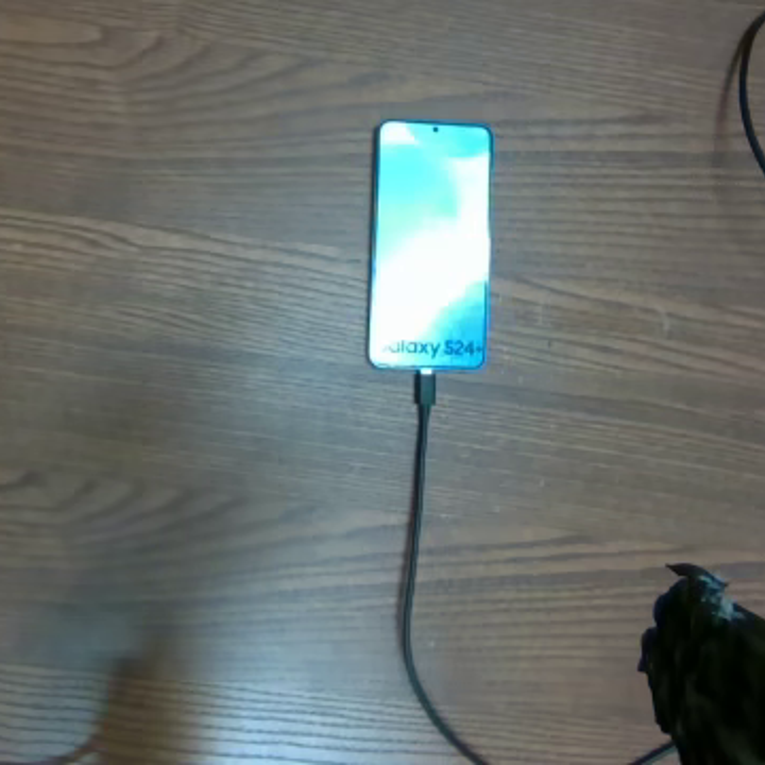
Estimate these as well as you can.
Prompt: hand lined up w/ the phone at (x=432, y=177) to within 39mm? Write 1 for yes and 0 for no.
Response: 0

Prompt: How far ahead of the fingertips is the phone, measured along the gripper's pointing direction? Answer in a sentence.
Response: The forward distance from the fingertips along the gripper's pointing direction to the phone is 382mm.

